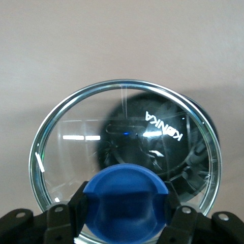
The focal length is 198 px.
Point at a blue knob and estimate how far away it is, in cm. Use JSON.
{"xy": [126, 196], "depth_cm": 13.7}
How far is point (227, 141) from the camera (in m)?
0.348
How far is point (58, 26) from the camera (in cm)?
31.1
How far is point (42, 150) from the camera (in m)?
0.172
